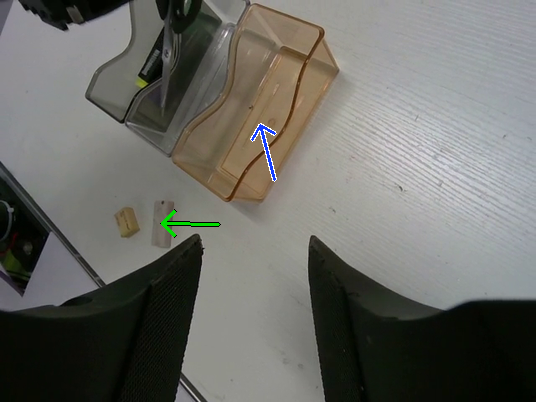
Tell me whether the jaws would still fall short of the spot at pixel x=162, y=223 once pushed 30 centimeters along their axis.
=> no
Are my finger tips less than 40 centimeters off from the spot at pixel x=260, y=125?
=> yes
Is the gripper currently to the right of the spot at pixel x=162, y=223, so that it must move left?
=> yes
